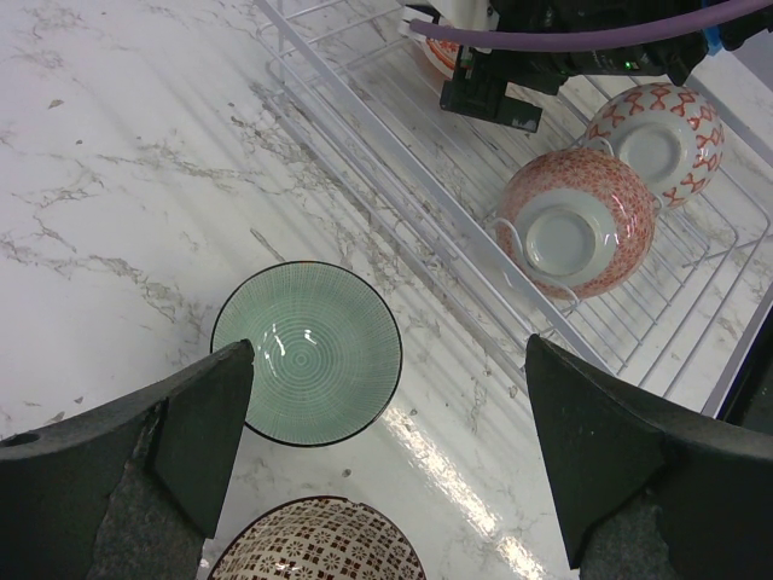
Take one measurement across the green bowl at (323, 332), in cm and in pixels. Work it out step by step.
True size ≈ 11.2 cm
Opposite edges: (272, 268), (351, 436)
Apparent size = √((351 - 272)² + (436 - 268)²) = 186 px
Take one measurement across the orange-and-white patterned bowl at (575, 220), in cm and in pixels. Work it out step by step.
True size ≈ 10.6 cm
Opposite edges: (526, 166), (629, 275)
Apparent size = √((629 - 526)² + (275 - 166)²) = 150 px
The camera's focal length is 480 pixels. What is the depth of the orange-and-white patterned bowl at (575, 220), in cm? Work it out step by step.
Distance from the camera = focal length · true size / apparent size = 480 · 10.6 / 150 = 33.9 cm
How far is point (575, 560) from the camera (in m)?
0.110
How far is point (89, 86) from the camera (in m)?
0.364
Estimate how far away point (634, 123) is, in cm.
39.1
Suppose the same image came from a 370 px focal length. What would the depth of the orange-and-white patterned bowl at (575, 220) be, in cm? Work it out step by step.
Distance from the camera = focal length · true size / apparent size = 370 · 10.6 / 150 = 26.1 cm
